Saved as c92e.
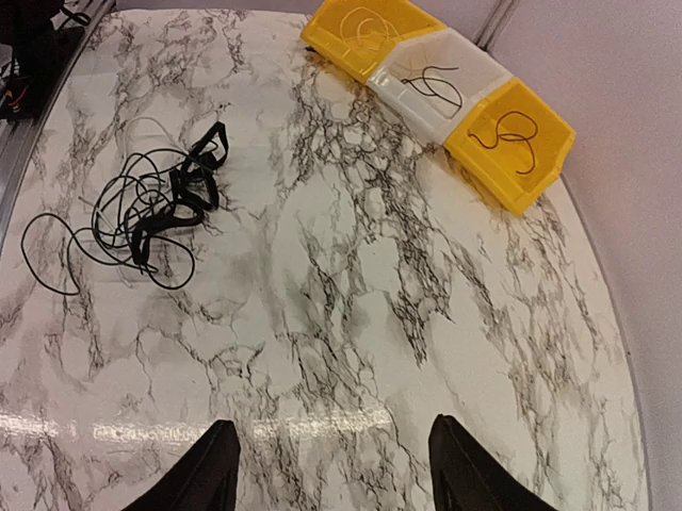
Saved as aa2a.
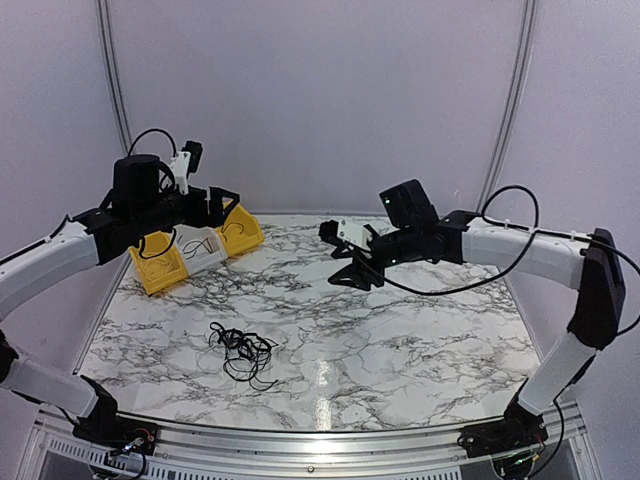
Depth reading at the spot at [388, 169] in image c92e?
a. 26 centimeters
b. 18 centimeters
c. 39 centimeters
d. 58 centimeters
c.
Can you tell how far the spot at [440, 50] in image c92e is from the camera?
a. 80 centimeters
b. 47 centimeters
b.
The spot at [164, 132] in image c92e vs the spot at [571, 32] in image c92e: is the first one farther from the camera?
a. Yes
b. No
b.
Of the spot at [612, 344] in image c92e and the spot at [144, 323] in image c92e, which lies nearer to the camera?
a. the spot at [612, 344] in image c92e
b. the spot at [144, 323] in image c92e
b.
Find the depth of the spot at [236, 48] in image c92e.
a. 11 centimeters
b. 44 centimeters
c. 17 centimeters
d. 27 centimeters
b.
